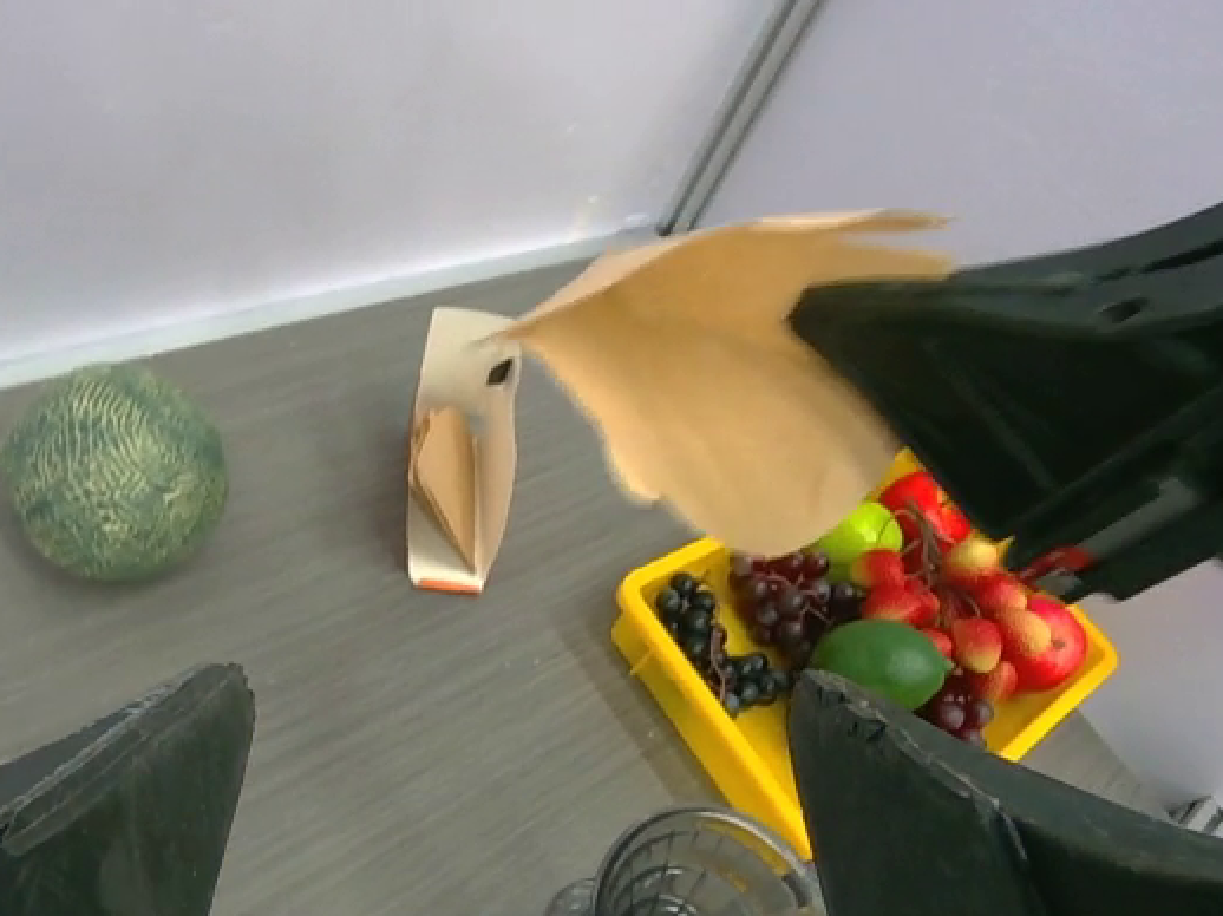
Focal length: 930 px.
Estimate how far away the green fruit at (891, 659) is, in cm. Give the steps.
True span ≈ 7.8 cm
Endpoints: (829, 633), (944, 682)
Apparent span = √((944 - 829)² + (682 - 633)²) = 125 px
Distance = focal length · true span / apparent span = 930 · 7.8 / 125 = 58.0 cm
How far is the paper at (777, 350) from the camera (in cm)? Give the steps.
True span ≈ 8.3 cm
Endpoints: (685, 233), (880, 480)
Apparent span = √((880 - 685)² + (480 - 233)²) = 315 px
Distance = focal length · true span / apparent span = 930 · 8.3 / 315 = 24.5 cm
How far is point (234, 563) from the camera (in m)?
0.595
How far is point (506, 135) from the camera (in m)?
0.739
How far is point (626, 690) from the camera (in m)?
0.642
